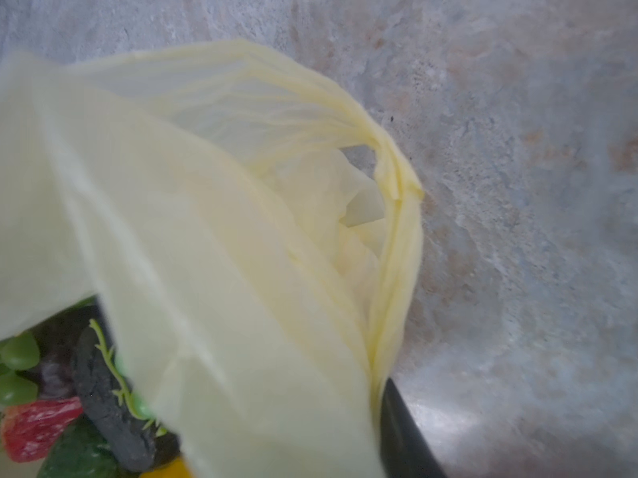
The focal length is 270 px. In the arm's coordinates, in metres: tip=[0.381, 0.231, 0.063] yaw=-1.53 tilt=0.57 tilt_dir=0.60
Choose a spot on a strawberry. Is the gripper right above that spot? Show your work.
Strawberry: pixel (34, 424)
Going straight down, the gripper lands at: (379, 343)
Offset right in the image ≈ -0.219 m
Offset up in the image ≈ -0.062 m
Image right, in the arm's axes = (cos(yaw), sin(yaw)) = (cos(-1.53), sin(-1.53)) = (0.041, -0.999)
Image up, in the arm's axes = (-sin(yaw), cos(yaw)) = (0.999, 0.041)
Move = offset right · image right + offset up · image up = -0.219 · (0.041, -0.999) + (-0.062) · (0.999, 0.041) = (-0.071, 0.216) m
Goal = tip + move = (0.381, 0.231) + (-0.071, 0.216) = (0.310, 0.447) m
Length of the move = √((-0.071)² + 0.216²) = 0.227 m
Lined up (within 0.02 m)? 0.227 ≥ 0.02, so no
